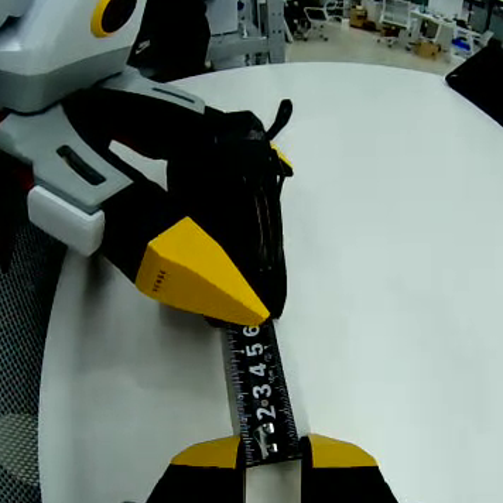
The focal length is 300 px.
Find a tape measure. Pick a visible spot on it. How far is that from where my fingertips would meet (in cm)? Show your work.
Where the fingertips would meet: at (283, 424), depth ≈ 12.5 cm
Tape measure: at (253, 368), depth ≈ 12.7 cm
Forward = object depth - fingertip depth = 12.7 - 12.5 = 0.2 cm
Right of the fingertips ≈ -1.3 cm
Down from the fingertips ≈ -2.7 cm
Distance = √(forward² + right² + down²) = √(0.2² + (-1.3)² + (-2.7)²) = 3.0 cm
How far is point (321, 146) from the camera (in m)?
0.23
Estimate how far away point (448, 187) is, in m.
0.21
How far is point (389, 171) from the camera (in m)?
0.22
